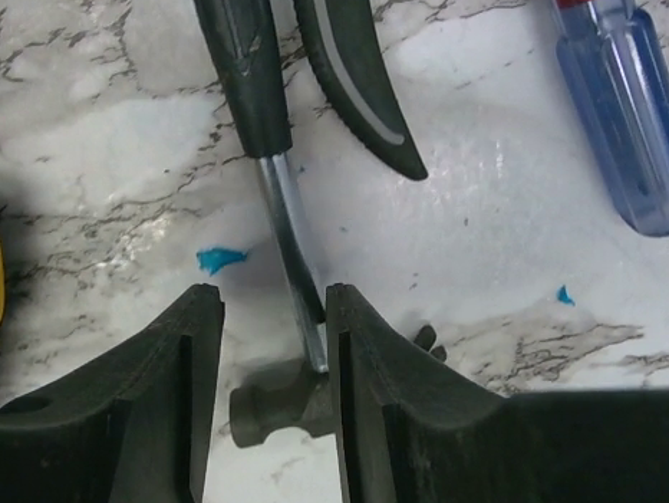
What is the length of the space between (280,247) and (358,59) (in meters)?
0.052

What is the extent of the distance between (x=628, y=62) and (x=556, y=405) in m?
0.123

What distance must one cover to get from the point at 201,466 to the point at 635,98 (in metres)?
0.128

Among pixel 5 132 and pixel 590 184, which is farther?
pixel 590 184

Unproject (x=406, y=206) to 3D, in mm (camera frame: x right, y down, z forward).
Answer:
(20, -13, 157)

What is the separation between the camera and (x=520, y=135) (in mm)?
152

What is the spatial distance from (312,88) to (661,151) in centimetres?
8.7

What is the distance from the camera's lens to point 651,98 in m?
0.135

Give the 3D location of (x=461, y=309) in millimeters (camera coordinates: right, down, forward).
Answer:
(38, 17, 172)

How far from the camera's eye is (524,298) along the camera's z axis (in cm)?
17.3

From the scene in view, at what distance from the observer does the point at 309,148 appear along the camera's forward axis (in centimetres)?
14.7

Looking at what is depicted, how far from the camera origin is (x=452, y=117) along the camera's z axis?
14.8cm

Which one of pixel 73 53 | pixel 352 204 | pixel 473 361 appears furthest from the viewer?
pixel 473 361

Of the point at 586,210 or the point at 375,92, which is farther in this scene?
the point at 586,210

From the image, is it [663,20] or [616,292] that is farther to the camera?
[616,292]

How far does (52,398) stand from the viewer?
0.245 feet

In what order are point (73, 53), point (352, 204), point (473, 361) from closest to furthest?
1. point (73, 53)
2. point (352, 204)
3. point (473, 361)

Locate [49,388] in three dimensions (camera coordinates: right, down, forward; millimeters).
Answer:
(-42, 20, 80)

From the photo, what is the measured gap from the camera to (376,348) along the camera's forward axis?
98mm

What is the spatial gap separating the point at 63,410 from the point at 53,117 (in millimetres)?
96

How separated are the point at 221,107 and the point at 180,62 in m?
0.015

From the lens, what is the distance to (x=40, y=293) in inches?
6.21

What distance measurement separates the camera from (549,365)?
0.604 feet
